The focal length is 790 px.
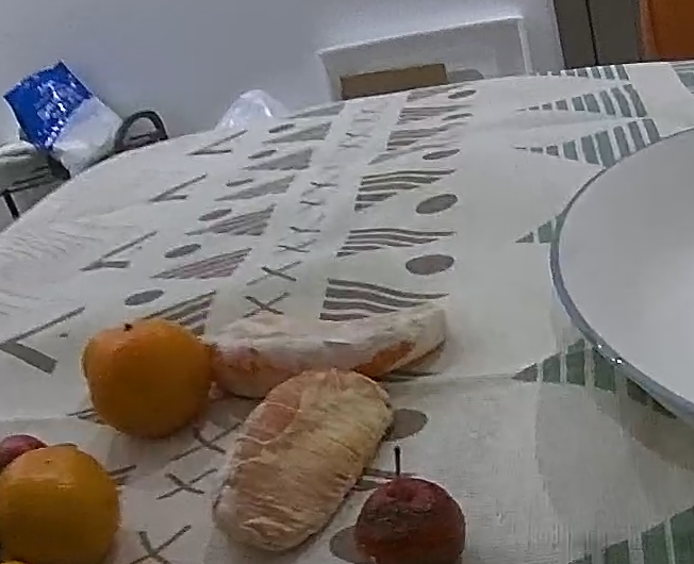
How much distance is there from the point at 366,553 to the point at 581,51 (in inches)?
64.29

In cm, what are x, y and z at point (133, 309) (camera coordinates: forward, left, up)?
(33.6, 9.2, -1.0)

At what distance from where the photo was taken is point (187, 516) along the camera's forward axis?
0.724 feet

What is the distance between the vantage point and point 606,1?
155.6 cm

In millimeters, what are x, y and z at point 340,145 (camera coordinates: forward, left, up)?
(478, 4, 83)

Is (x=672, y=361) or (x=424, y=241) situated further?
(x=424, y=241)

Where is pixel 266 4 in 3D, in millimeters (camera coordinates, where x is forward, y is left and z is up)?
(1769, 185, 649)

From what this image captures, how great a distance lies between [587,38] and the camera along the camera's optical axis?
1608 mm

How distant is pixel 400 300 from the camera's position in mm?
295

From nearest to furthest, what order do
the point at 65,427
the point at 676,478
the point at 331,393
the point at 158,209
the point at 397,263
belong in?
the point at 676,478
the point at 331,393
the point at 65,427
the point at 397,263
the point at 158,209

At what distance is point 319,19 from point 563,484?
170.5 cm

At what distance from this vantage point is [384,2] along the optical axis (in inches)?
66.92

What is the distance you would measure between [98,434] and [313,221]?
5.89 inches

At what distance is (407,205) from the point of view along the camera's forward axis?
35.8 centimetres

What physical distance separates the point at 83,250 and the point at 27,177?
1.733m

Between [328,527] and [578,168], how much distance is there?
0.214 meters

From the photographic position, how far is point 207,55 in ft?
6.150

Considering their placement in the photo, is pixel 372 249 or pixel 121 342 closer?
pixel 121 342

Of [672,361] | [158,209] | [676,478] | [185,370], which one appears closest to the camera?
[676,478]

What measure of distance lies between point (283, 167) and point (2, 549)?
310mm

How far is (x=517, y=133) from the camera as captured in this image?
412mm

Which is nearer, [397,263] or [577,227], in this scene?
[577,227]

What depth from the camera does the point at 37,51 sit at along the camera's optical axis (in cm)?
197.4
